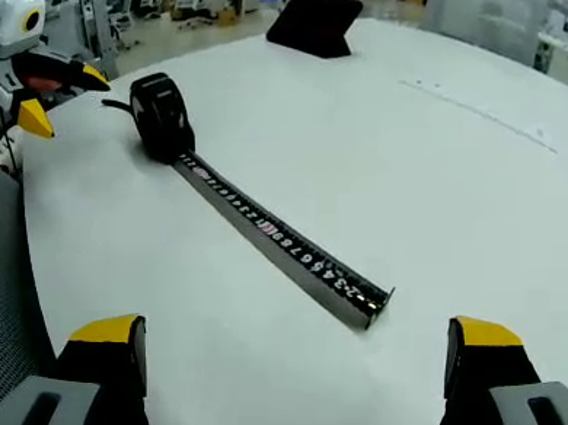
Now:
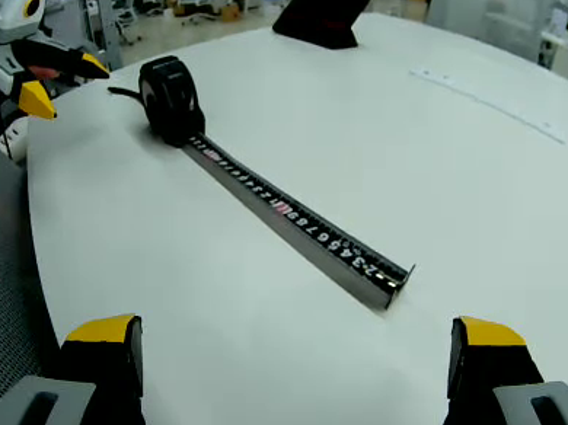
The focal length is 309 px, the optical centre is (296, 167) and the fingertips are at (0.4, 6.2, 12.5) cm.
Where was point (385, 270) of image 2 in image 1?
[366, 292]
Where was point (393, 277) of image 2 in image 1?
[374, 299]
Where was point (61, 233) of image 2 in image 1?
[57, 247]
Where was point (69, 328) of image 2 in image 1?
[70, 331]
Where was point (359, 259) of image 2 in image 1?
[341, 281]
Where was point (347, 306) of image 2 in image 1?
[329, 325]
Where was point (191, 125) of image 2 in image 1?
[181, 143]
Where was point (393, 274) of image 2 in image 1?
[374, 296]
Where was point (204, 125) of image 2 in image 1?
[194, 142]
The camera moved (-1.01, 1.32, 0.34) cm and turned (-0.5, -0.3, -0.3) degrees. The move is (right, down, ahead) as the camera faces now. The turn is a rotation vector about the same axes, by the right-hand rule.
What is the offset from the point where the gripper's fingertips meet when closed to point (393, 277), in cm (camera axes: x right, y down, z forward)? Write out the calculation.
Same point in image 1: (374, 299)
Lens distortion: too large to triangulate
Depth by eye ≈ 16.9 cm
Right of the camera ≈ 5.8 cm
Down from the camera ≈ 6.5 cm
From the fingertips = (right, down, depth) - fingertips = (5.8, 6.5, 16.9) - (0.4, 6.2, 12.5) = (5.4, 0.3, 4.4) cm
Would closing now pinch that exact spot? no
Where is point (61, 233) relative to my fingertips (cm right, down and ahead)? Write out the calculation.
Same point in image 1: (57, 247)
Lens distortion: too large to triangulate
Depth by eye ≈ 20.1 cm
Right of the camera ≈ -19.8 cm
Down from the camera ≈ 5.6 cm
From the fingertips = (right, down, depth) - fingertips = (-19.8, 5.6, 20.1) - (0.4, 6.2, 12.5) = (-20.2, -0.6, 7.6) cm
Would closing now pinch that exact spot? no
